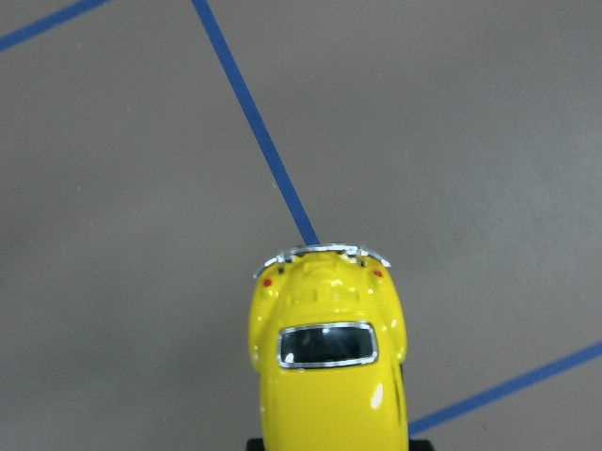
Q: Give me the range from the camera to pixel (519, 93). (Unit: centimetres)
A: 33.1 cm
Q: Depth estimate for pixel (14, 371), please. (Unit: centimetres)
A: 35.3 cm
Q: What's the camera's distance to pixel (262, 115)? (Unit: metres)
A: 0.337 m
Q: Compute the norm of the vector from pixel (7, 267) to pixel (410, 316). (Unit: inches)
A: 12.9 in
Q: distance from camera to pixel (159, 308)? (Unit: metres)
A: 0.347 m
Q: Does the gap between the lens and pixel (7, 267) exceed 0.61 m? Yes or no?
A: No
